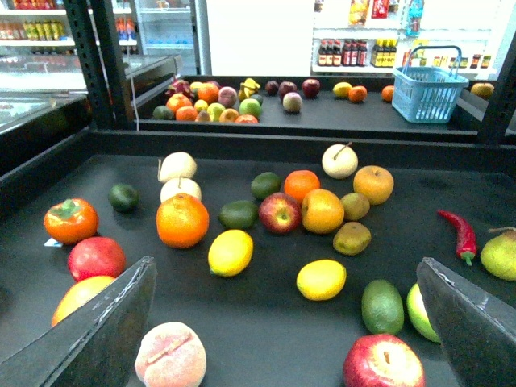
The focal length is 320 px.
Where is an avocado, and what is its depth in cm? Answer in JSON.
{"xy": [239, 213], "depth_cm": 68.4}
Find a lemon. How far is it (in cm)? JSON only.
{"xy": [231, 251], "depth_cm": 56.9}
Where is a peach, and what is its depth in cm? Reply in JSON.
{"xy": [169, 354], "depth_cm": 36.2}
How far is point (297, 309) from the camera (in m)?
0.524
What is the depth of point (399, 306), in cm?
46.9
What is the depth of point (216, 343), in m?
0.476
